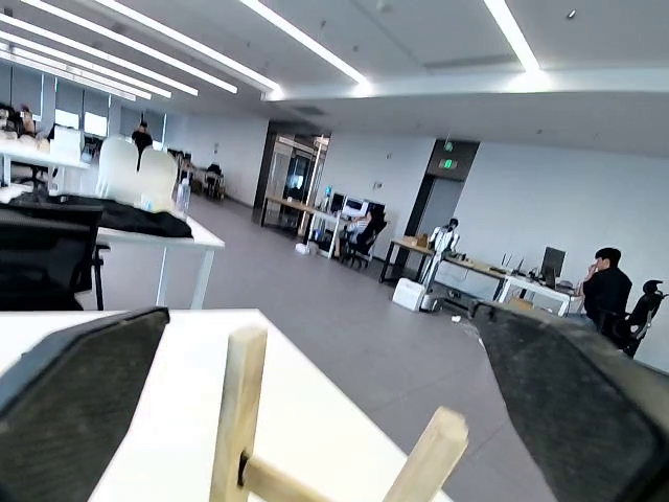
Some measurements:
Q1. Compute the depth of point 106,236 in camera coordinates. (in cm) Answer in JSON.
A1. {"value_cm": 115.9}

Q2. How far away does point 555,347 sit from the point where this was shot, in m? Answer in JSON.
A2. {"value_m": 0.065}

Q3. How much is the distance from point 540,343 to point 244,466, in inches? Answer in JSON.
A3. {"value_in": 5.4}

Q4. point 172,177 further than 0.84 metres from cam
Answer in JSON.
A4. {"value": true}

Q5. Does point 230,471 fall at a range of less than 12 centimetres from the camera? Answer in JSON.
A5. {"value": false}

